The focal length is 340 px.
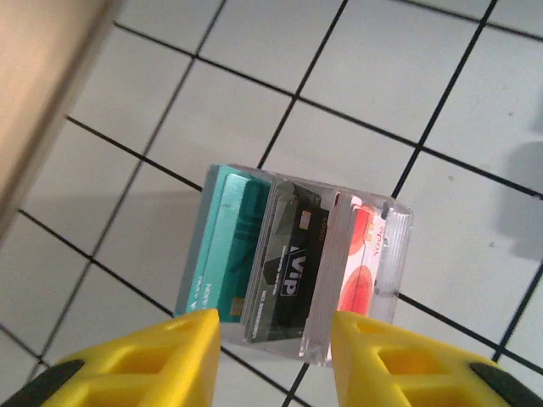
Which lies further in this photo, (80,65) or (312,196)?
(80,65)

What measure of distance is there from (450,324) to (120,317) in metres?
0.251

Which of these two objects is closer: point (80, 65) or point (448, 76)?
point (448, 76)

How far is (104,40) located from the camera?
1.048ft

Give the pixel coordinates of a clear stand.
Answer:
(377, 254)

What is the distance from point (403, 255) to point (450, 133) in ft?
0.301

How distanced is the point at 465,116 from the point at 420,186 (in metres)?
0.058

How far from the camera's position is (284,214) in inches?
7.68

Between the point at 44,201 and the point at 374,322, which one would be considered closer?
the point at 374,322

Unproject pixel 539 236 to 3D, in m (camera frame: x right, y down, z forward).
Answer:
(0.172, 0.020, 0.213)

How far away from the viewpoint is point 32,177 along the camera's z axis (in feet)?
1.052

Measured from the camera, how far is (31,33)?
0.297m

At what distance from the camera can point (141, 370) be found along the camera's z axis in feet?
0.243

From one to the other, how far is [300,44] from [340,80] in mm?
46

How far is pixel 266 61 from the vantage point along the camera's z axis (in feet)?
0.900

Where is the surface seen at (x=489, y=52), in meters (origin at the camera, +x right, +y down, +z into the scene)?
(0.154, -0.107, 0.233)

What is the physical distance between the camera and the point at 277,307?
19.8 centimetres

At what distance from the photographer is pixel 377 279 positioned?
0.230 metres
